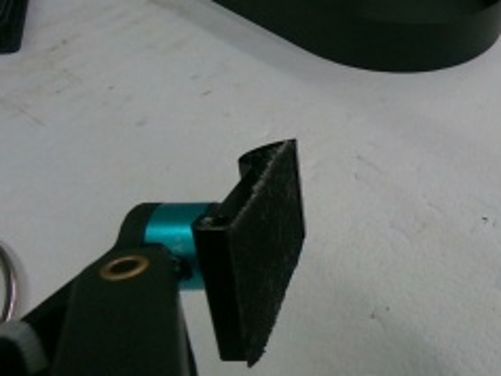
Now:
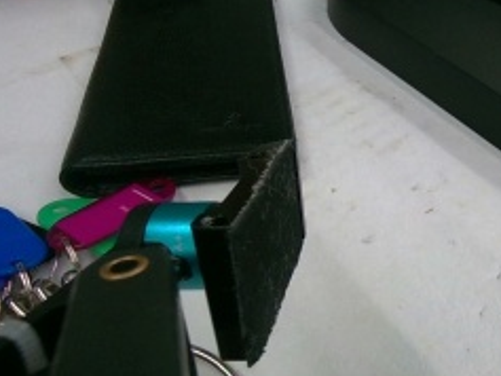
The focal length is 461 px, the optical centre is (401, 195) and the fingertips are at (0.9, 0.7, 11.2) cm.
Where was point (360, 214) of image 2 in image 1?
[136, 103]
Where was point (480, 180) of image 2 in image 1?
[261, 64]
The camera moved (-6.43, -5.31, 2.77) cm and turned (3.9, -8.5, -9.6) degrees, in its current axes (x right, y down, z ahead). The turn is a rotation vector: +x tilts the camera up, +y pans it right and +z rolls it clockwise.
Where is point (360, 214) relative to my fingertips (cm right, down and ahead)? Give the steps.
Match in image 1: (136, 103)
Lens distortion: small
Without the rotation = (136, 103) rotated by (-3.9, 8.5, 9.6) degrees = (237, 106)
Parallax in x = 237 − 360 = -123 px
Pixels from centre = 237 − 401 = -164 px
Depth = (focal length × move right − pixels from centre × move ahead) / parallax = (461 × (-6.43) − (-164) × 2.77) / (-123) = (-2964.23 − (-454.28)) / (-123) = -2509.95 / (-123) = 20.4 cm
Right of the camera = (x − centre x) × depth / focal length = (360 − 401) × 20.4 / 461 = -1.8 cm
Down from the camera = (y − centre y) × depth / focal length = (214 − 195) × 20.4 / 461 = 0.8 cm
Offset = (right, down, depth) − fingertips = (-1.8, 0.8, 20.4) − (0.9, 0.7, 11.2) = (-2.7, 0.1, 9.2) cm
Would the fingertips close on that exact spot? no
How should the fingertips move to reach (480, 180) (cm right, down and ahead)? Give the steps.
Match in image 1: (261, 64)
Lens distortion: small
Without the rotation = (261, 64) rotated by (-3.9, 8.5, 9.6) degrees = (354, 86)
Parallax in x = 354 − 480 = -126 px
Pixels from centre = 354 − 401 = -47 px
Depth = (focal length × move right − pixels from centre × move ahead) / parallax = (461 × (-6.43) − (-47) × 2.77) / (-126) = (-2964.23 − (-130.19)) / (-126) = -2834.04 / (-126) = 22.5 cm
Right of the camera = (x − centre x) × depth / focal length = (480 − 401) × 22.5 / 461 = 3.9 cm
Down from the camera = (y − centre y) × depth / focal length = (180 − 195) × 22.5 / 461 = -0.7 cm
Offset = (right, down, depth) − fingertips = (3.9, -0.7, 22.5) − (0.9, 0.7, 11.2) = (3.0, -1.4, 11.3) cm
Would the fingertips close on that exact spot? no
